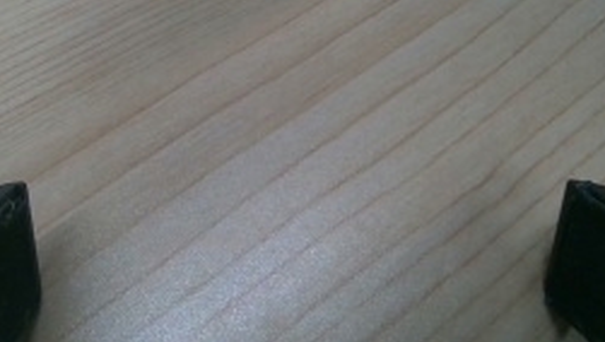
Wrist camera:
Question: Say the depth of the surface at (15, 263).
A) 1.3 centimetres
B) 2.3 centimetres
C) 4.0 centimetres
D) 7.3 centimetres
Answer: D

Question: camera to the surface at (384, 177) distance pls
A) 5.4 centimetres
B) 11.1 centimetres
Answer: B

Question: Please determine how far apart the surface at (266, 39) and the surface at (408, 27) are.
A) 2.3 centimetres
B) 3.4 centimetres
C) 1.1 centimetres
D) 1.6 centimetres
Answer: B

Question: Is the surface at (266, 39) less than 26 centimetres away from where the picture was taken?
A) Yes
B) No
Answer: A

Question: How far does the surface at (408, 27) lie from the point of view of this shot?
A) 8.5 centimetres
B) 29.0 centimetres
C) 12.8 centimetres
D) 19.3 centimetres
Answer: C

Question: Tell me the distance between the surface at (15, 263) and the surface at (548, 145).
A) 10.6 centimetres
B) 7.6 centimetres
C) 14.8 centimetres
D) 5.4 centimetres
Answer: A

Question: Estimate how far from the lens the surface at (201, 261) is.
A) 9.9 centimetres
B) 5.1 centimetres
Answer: A

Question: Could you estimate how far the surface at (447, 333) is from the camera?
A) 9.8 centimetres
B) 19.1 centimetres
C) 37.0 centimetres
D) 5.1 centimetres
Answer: A

